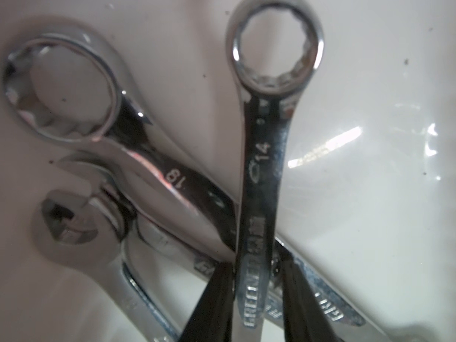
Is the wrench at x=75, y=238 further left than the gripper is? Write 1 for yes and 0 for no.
1
